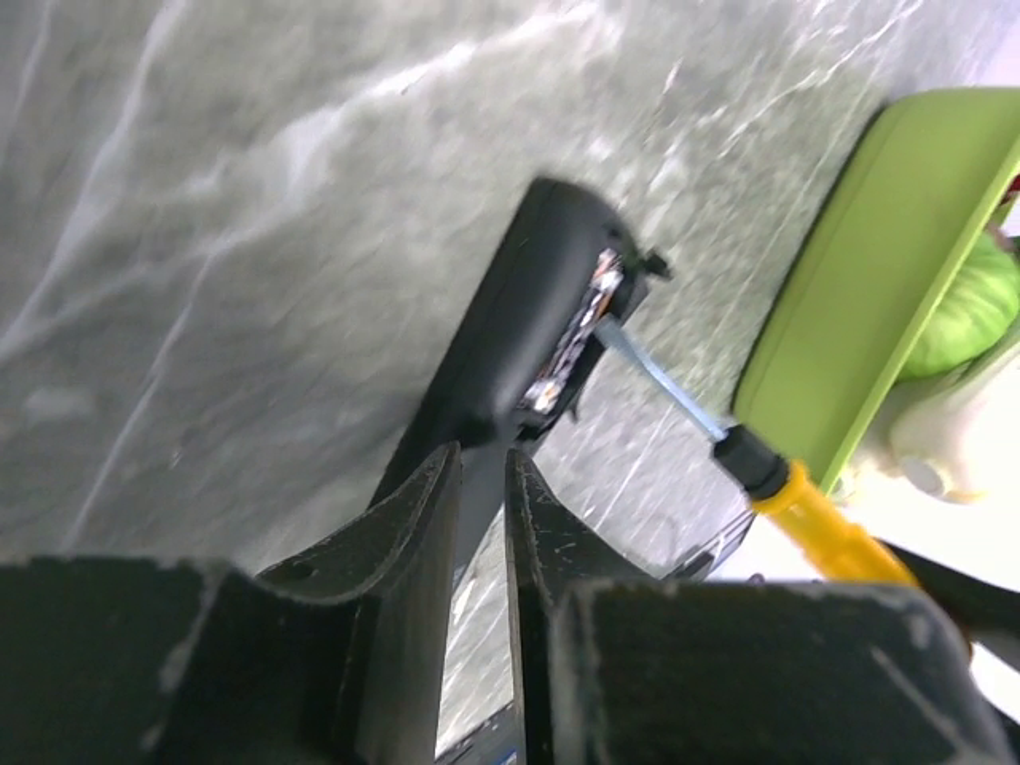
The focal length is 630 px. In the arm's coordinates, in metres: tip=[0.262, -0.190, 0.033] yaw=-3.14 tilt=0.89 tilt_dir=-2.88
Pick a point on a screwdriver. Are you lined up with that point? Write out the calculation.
Screwdriver: at (845, 553)
Going straight down, the gripper lands at: (424, 423)
Error right in the picture ≈ 0.063 m
Error up in the picture ≈ -0.035 m
Picture right, in the arm's axes = (cos(yaw), sin(yaw)) = (cos(-3.14), sin(-3.14)) = (-1.000, -0.002)
Picture up, in the arm's axes = (-sin(yaw), cos(yaw)) = (0.002, -1.000)
Move = error right * picture right + error up * picture up = 0.063 * (-1.000, -0.002) + (-0.035) * (0.002, -1.000) = (-0.063, 0.035) m
New position = tip + move = (0.262, -0.190) + (-0.063, 0.035) = (0.199, -0.155) m
Length of the move = sqrt((-0.063)^2 + 0.035^2) = 0.072 m
Lined up (within 0.02 m)? 0.072 >= 0.02, so no
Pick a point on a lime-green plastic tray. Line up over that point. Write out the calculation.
Lime-green plastic tray: at (926, 179)
Going straight down, the gripper lands at: (424, 423)
Error right in the picture ≈ 0.315 m
Error up in the picture ≈ -0.012 m, after correcting for the viewing angle (in raw pixels, the point is above the landing spot)
Picture right, in the arm's axes = (cos(yaw), sin(yaw)) = (cos(-3.14), sin(-3.14)) = (-1.000, -0.002)
Picture up, in the arm's axes = (-sin(yaw), cos(yaw)) = (0.002, -1.000)
Move = error right * picture right + error up * picture up = 0.315 * (-1.000, -0.002) + (-0.012) * (0.002, -1.000) = (-0.315, 0.011) m
New position = tip + move = (0.262, -0.190) + (-0.315, 0.011) = (-0.053, -0.179) m
Length of the move = sqrt((-0.315)^2 + 0.011^2) = 0.315 m
Lined up before moving (within 0.02 m)? 0.315 >= 0.02, so no
